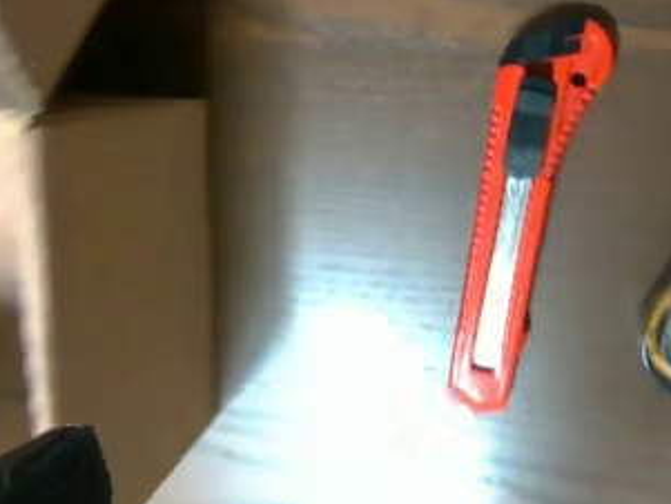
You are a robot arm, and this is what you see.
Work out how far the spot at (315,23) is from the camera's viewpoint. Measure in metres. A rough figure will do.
It's roughly 0.26 m from the lens.

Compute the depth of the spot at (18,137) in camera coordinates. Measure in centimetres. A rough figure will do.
Roughly 19 cm from the viewpoint.

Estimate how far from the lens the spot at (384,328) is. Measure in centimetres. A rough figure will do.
It's about 29 cm away.

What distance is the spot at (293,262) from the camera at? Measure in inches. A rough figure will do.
Maybe 11 in.

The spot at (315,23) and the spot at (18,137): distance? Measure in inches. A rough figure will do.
Straight line: 4 in.

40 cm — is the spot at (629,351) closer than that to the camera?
yes

